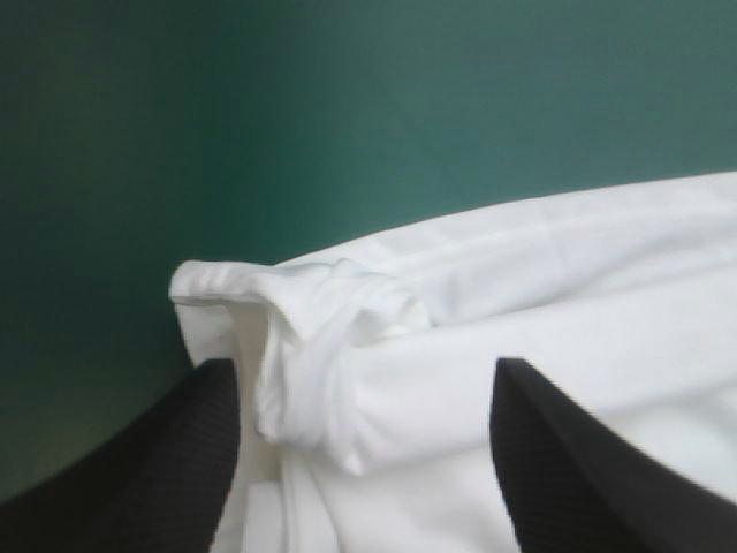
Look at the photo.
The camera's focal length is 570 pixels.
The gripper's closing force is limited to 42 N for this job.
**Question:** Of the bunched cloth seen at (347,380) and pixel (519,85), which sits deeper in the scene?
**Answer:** Pixel (519,85)

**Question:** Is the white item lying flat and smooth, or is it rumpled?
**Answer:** Rumpled, with folds

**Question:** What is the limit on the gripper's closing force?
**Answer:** 42 N

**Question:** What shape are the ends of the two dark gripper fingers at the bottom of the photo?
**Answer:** Rounded, tapering tips

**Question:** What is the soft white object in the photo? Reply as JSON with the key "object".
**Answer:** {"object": "cloth"}

